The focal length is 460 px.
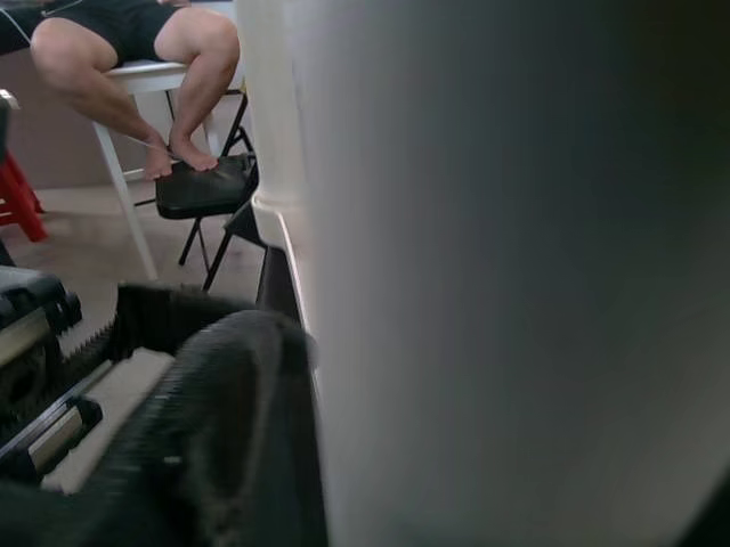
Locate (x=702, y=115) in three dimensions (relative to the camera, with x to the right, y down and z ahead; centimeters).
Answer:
(9.0, -4.0, 11.9)

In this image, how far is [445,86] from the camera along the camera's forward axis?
0.126 metres

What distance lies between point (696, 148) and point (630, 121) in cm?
2.1

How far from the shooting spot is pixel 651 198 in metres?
0.133

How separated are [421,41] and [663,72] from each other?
2.46 inches

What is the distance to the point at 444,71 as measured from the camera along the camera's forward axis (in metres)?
0.125

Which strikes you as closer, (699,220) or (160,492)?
(160,492)

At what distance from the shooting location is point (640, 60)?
0.117m

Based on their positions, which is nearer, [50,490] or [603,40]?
[50,490]

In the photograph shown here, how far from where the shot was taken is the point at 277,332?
0.090m

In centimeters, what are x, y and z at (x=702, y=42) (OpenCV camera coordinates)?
(8.6, -5.7, 11.4)

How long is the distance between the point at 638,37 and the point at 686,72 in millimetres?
15

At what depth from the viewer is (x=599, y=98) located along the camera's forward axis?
121 millimetres

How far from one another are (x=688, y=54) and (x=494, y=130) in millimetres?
49

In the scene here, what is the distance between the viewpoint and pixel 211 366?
0.071 metres

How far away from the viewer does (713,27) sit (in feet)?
0.377

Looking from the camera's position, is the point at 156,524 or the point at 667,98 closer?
the point at 156,524

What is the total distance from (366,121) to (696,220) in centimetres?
10.5

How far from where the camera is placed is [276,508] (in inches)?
2.53

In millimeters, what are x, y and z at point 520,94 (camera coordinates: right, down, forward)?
(44, -48, 125)

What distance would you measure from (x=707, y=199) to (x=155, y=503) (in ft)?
0.554
